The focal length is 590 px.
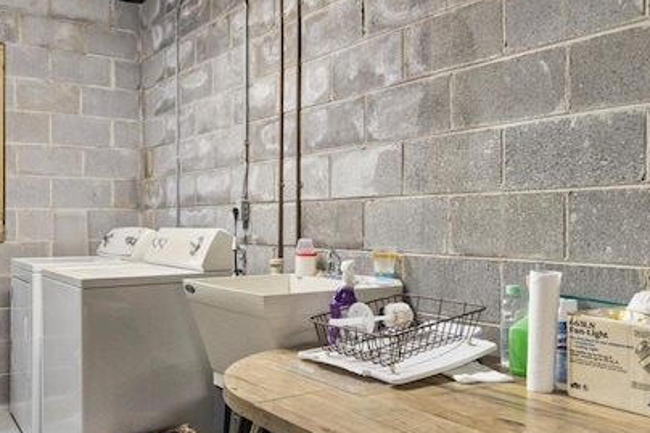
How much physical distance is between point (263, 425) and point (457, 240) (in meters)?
1.05

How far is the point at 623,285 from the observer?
158 cm

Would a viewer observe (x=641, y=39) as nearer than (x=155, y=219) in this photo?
Yes

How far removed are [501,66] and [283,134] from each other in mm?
1110

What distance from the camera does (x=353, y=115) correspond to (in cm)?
236

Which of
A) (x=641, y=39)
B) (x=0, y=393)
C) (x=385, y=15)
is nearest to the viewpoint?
(x=641, y=39)

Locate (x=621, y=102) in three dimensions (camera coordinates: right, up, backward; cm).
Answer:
(73, 28, -159)

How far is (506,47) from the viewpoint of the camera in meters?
1.84

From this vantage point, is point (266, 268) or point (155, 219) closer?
point (266, 268)

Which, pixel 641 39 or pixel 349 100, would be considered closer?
pixel 641 39

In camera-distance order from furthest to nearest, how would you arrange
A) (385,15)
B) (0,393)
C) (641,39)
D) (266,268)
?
(0,393)
(266,268)
(385,15)
(641,39)

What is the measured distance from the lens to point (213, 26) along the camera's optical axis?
10.5 feet

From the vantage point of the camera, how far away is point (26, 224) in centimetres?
349

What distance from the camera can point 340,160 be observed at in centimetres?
242

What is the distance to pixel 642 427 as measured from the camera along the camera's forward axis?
3.66ft

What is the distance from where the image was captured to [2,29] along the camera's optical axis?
3.43m

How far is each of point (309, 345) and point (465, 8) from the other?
1161 millimetres

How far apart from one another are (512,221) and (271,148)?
4.25 ft

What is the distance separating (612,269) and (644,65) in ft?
1.66

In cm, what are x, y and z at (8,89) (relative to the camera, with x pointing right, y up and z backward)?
(-194, 78, -344)

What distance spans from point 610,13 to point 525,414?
105 cm

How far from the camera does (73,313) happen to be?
222 centimetres

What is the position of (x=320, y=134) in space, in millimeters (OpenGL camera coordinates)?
(-23, 345, -2517)
